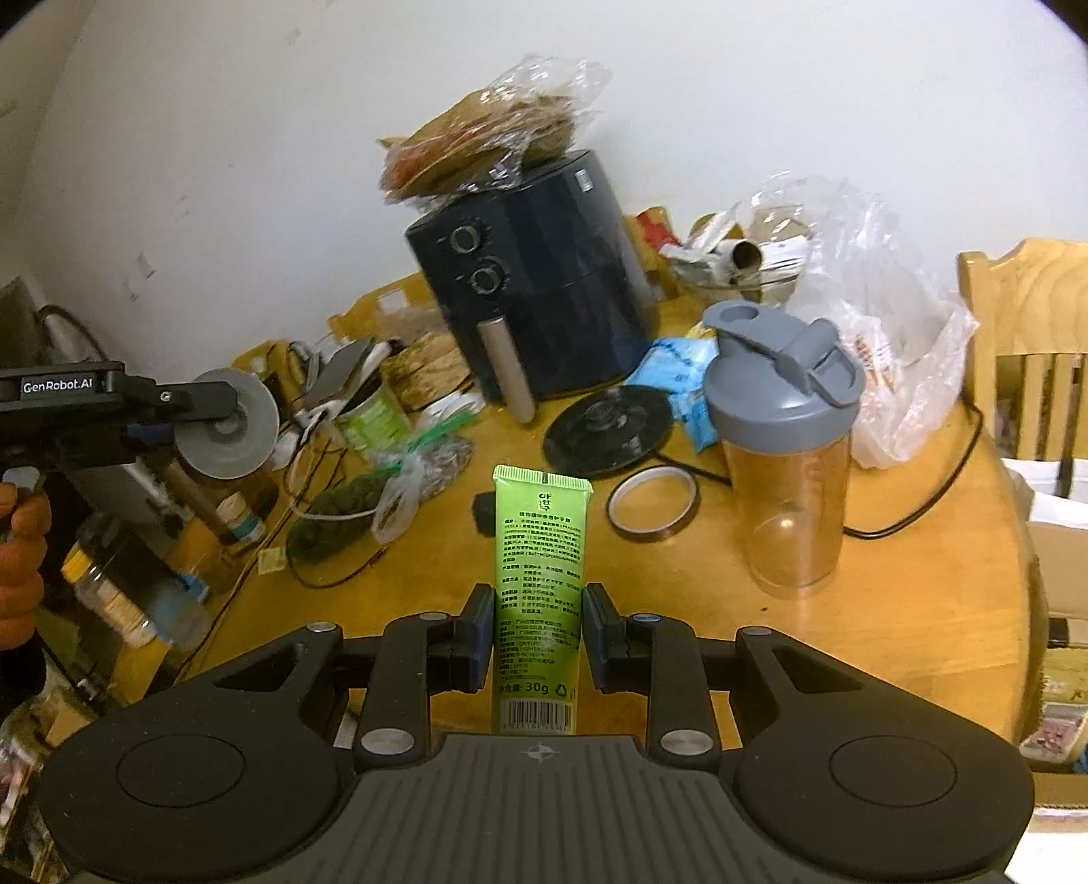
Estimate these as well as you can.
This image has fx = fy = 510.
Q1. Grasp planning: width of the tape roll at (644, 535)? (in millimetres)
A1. About 84 mm.

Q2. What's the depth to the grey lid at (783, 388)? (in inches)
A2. It's about 8.8 in away.

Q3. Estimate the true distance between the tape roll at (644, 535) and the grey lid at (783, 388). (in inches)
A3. Somewhere around 8.3 in.

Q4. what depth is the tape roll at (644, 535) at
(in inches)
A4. Roughly 16.2 in from the viewpoint.

